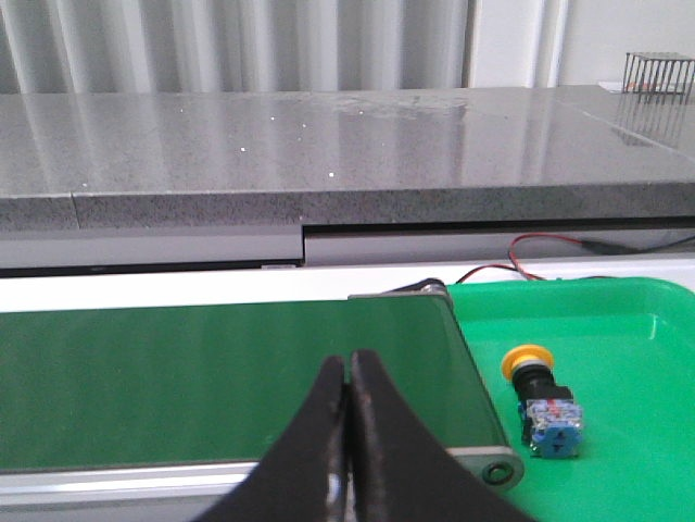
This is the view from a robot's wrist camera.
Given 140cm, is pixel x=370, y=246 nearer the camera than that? yes
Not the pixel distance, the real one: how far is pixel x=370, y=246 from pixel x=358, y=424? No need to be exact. 0.51m
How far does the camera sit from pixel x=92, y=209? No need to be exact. 0.54m
